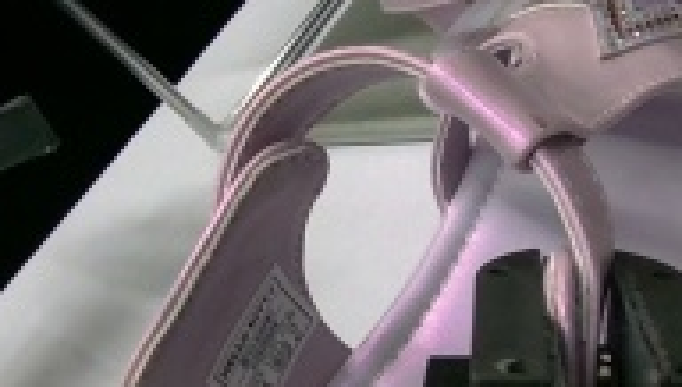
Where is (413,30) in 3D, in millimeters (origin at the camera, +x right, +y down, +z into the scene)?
(39, -84, 406)

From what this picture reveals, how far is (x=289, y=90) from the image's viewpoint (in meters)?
0.118

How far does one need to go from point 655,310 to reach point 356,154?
0.291 metres

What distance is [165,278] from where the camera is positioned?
16.45 inches

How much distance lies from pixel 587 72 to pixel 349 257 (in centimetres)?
20.9

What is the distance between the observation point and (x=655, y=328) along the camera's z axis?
0.241 feet

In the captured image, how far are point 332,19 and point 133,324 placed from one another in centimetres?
22.0

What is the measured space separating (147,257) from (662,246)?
0.352m

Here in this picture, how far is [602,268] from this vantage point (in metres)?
0.086

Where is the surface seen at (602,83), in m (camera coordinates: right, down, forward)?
(0.037, -0.016, 0.106)

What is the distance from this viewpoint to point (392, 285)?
10.98 inches

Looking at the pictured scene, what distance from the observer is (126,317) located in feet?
1.377

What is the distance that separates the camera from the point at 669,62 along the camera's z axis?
0.350 ft

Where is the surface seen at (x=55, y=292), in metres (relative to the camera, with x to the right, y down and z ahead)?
(-0.171, 0.063, 0.514)

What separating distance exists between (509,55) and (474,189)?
3.3 cm

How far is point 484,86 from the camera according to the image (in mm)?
96

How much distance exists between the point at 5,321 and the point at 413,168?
0.340m

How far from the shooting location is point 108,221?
1.753 ft
